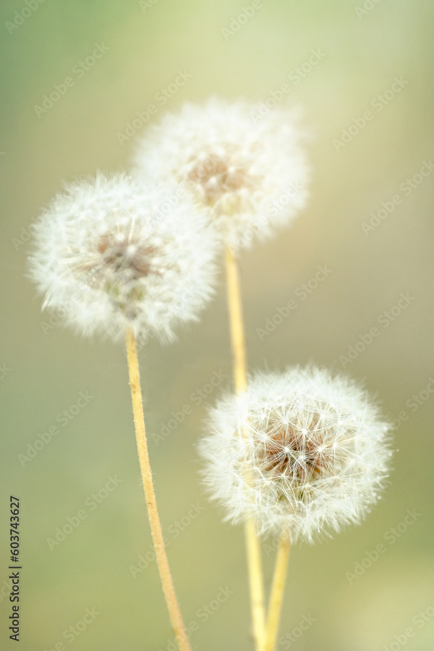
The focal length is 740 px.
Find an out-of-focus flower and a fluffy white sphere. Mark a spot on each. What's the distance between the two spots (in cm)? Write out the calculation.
Out-of-focus flower: pixel (123, 257), depth: about 15.6 cm
Fluffy white sphere: pixel (297, 454), depth: about 16.1 cm
Difference in the image plane: about 5.7 cm
Depth difference = 16.1 - 15.6 = 0.5 cm
Straight-line distance = sqrt(difference in the image plane^2 + depth difference^2) = sqrt(5.7^2 + 0.5^2) = 5.7 cm
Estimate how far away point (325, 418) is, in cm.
16.8
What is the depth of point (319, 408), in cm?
17.1
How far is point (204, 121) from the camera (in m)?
0.206
